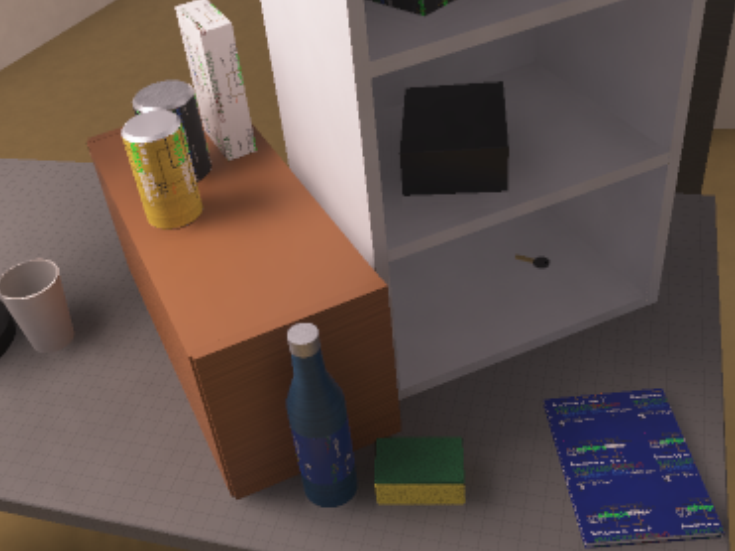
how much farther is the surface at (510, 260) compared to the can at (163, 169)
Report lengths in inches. 11.0 in
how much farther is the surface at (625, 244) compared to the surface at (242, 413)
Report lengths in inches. 10.2 in
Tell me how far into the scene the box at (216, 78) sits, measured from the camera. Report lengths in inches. 41.0 in
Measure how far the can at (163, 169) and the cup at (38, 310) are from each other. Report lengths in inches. 12.6 in
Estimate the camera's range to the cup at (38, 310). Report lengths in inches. 44.6 in
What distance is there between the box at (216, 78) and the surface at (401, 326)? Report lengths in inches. 15.1 in
